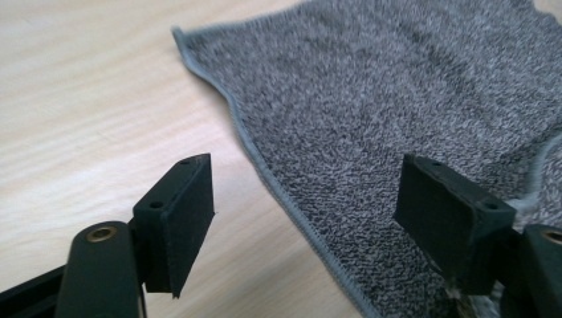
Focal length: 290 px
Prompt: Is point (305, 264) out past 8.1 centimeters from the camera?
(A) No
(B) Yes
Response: B

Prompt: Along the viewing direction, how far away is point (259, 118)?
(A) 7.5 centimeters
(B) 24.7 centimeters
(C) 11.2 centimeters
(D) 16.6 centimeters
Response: D

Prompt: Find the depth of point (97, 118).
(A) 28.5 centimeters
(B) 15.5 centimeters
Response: B

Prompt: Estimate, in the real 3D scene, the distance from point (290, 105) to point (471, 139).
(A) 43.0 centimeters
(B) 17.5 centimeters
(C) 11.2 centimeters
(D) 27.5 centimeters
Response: C

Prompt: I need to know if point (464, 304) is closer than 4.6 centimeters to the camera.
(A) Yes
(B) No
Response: B

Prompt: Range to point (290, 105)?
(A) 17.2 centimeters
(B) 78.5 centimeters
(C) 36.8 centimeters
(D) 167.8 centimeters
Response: A

